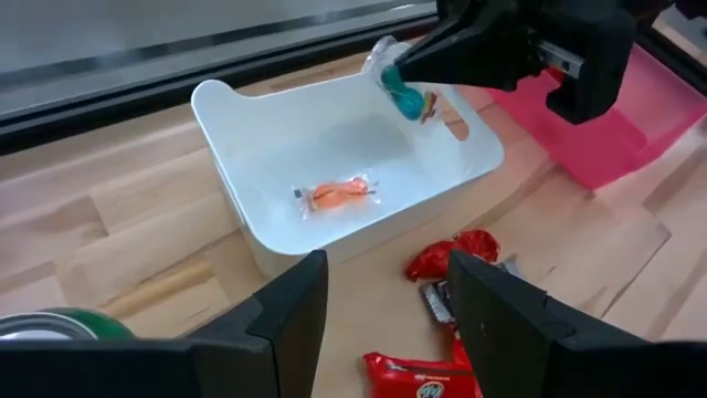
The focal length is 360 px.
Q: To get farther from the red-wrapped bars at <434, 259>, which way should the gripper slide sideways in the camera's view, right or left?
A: Left.
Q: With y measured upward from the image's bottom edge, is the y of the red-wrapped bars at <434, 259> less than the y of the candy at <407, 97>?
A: Yes.
